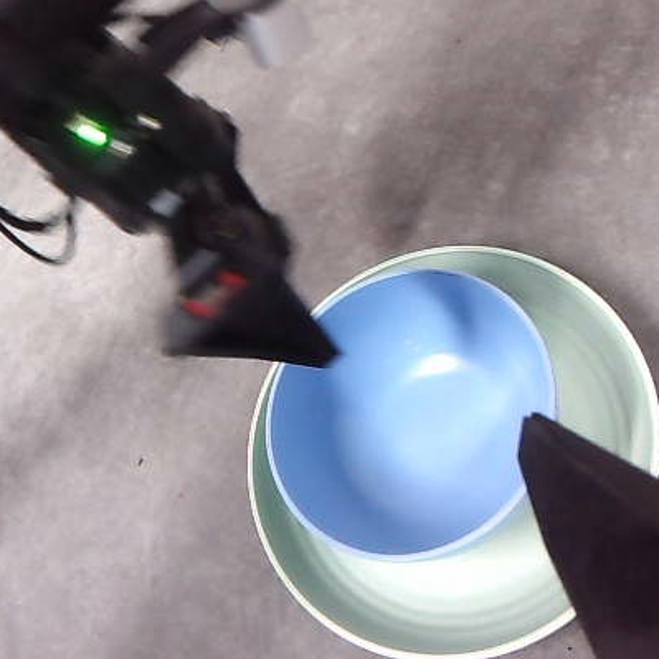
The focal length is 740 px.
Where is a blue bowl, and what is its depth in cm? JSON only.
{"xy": [392, 443], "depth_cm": 38.5}
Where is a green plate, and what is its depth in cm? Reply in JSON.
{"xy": [488, 600], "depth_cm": 32.7}
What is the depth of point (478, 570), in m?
0.34
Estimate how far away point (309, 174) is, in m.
0.52
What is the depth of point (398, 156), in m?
0.49
